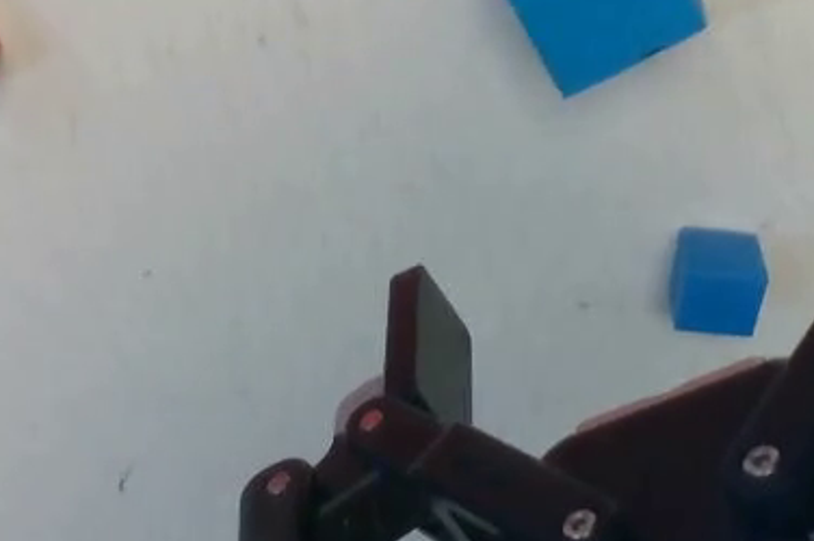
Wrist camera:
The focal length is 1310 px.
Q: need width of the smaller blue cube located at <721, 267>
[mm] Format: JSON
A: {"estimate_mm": 33}
